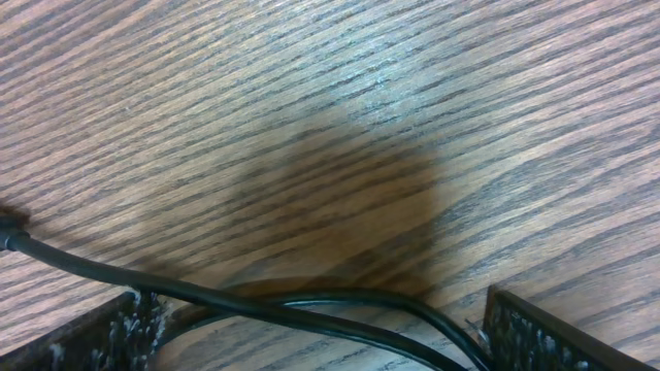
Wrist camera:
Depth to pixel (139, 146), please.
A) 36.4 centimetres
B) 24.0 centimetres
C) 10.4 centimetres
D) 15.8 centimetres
C
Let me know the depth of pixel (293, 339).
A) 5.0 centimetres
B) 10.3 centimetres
B
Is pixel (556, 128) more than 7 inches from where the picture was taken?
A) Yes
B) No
B
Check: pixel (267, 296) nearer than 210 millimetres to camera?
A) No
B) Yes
B
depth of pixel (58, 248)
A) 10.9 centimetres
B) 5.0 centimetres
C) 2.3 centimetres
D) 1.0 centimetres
A
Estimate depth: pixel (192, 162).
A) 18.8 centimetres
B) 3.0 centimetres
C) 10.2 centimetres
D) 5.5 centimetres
C
